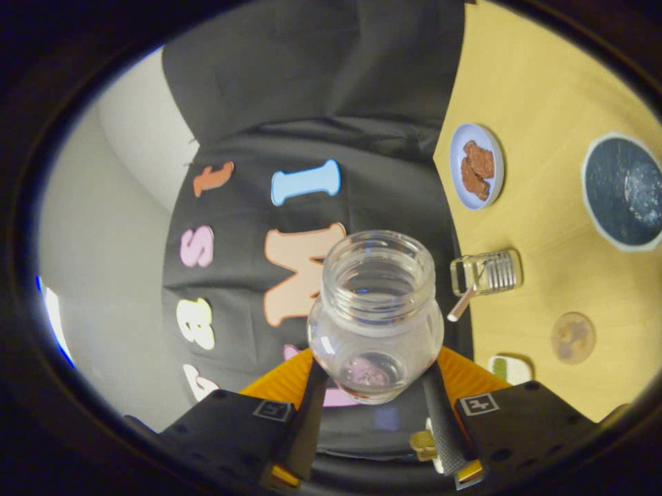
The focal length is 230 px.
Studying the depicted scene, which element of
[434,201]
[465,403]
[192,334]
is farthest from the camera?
[192,334]

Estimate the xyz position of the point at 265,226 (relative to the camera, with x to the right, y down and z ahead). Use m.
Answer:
(-0.256, -0.093, 0.853)

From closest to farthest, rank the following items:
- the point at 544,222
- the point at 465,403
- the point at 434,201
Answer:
the point at 465,403 < the point at 544,222 < the point at 434,201

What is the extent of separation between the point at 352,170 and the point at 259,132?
617 mm

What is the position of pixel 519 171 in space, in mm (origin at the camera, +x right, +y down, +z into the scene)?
(279, -143, 239)

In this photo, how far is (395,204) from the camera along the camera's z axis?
0.755 metres

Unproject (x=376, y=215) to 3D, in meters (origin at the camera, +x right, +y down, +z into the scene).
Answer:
(0.155, -0.128, 0.761)

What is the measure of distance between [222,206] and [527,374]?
1.210 metres

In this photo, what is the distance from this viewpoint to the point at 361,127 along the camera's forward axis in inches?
33.65

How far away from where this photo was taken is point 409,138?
2.621 feet

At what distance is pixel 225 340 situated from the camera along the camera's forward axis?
0.748 meters

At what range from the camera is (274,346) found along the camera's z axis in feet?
2.270

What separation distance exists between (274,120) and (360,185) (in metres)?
0.665

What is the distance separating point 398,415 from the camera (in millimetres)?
517

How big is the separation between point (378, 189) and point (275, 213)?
1.339 ft

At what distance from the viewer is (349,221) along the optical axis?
77.9 cm

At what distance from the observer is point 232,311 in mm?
774

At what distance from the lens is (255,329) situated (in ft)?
2.386

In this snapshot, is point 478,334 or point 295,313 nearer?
point 478,334

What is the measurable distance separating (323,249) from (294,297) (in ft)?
0.680

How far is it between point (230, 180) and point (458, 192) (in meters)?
1.009

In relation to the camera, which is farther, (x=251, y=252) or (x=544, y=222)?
(x=251, y=252)

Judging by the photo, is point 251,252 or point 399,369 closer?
point 399,369
